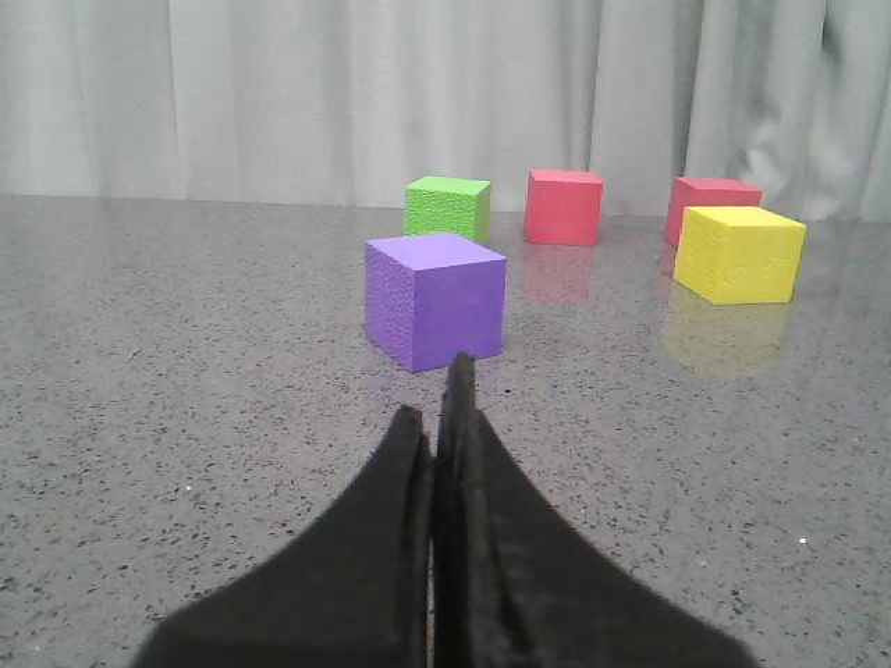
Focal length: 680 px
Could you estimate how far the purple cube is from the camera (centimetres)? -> Roughly 35.9 cm.
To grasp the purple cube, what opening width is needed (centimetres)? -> Roughly 8.1 cm.
